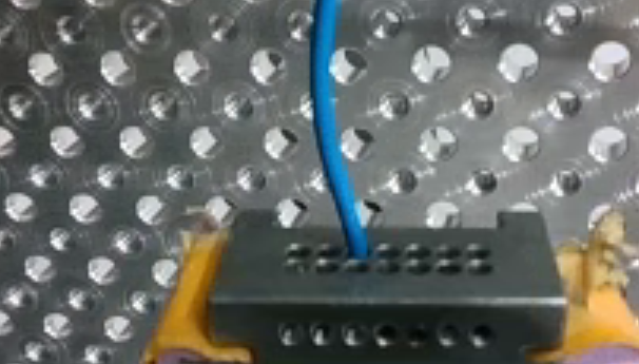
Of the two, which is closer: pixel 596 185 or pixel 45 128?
pixel 596 185

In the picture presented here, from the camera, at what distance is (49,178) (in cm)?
26.8

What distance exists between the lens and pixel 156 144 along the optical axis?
251mm

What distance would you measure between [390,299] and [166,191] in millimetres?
153

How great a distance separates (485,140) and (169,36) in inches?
3.19

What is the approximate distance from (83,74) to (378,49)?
3.07 inches

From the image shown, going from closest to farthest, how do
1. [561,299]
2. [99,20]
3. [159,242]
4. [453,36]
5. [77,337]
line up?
[561,299] < [453,36] < [99,20] < [159,242] < [77,337]

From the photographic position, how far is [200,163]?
0.819 ft

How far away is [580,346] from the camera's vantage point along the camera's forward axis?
0.372ft

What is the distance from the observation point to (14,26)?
0.809ft

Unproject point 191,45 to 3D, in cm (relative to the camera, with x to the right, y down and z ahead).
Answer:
(-3.1, -3.3, 23.5)

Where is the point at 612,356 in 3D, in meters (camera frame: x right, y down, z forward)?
(0.036, 0.021, 0.113)

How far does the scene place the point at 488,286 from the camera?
11.3cm

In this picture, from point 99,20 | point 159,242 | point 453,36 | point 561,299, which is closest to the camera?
point 561,299

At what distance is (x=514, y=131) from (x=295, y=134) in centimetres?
5.5

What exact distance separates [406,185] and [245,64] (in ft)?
0.16

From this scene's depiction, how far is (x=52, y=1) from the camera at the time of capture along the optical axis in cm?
24.0

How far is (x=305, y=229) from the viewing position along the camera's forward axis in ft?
0.42

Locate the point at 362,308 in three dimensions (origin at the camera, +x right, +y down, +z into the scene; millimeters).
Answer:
(5, 15, 113)

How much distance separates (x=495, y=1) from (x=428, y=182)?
1.91 inches

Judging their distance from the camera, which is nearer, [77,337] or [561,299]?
[561,299]

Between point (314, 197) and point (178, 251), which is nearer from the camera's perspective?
point (314, 197)

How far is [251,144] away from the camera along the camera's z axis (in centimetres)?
24.3
